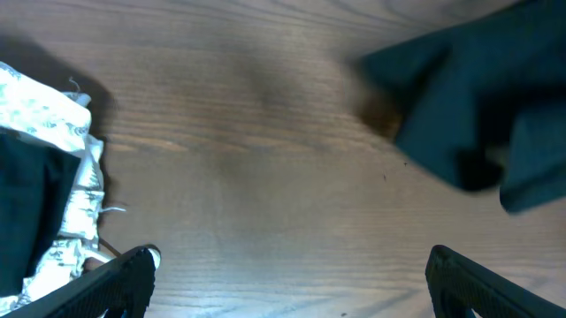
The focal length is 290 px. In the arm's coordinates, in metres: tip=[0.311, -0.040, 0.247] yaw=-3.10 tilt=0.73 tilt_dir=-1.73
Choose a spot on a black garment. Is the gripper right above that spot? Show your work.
Black garment: pixel (38, 168)
Where the gripper would land: (245, 242)
Gap right in the picture: about -0.182 m
Gap up in the picture: about 0.062 m
Picture right, in the arm's axes = (cos(yaw), sin(yaw)) = (cos(-3.10), sin(-3.10)) = (-0.999, -0.042)
Picture up, in the arm's axes = (-sin(yaw), cos(yaw)) = (0.042, -0.999)
Move = gap right * picture right + gap up * picture up = -0.182 * (-0.999, -0.042) + 0.062 * (0.042, -0.999) = (0.184, -0.054) m
New position = tip + move = (0.311, -0.040) + (0.184, -0.054) = (0.495, -0.094) m
Distance to move = sqrt(0.184^2 + (-0.054)^2) = 0.192 m
Lined up (within 0.02 m)? 0.192 >= 0.02, so no
